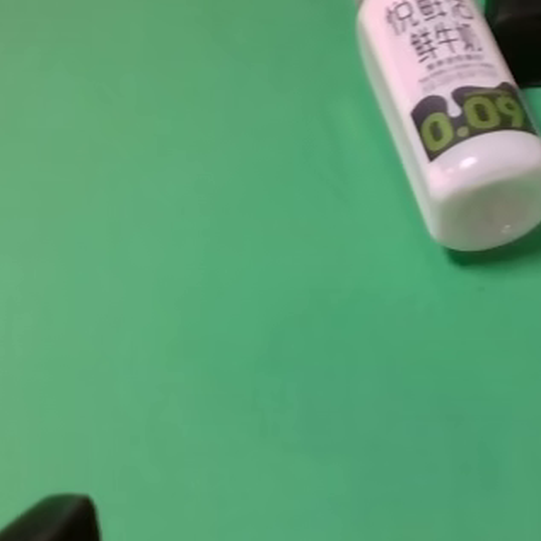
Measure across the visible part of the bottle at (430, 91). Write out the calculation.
Physical size: about 4.6 cm
Edge pixels: (383, 110), (504, 63)
Size in the image = sqrt((504 - 383)^2 + (110 - 63)^2) = 130 px
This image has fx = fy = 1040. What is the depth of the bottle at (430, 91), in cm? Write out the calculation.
Distance from the camera = focal length * physical size / size in the image = 1040 * 4.6 / 130 = 36.8 cm
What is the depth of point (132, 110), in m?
0.42
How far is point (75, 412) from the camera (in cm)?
36.5
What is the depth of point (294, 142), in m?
0.41
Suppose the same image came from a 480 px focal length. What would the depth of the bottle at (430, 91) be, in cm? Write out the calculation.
Distance from the camera = focal length * physical size / size in the image = 480 * 4.6 / 130 = 17.0 cm
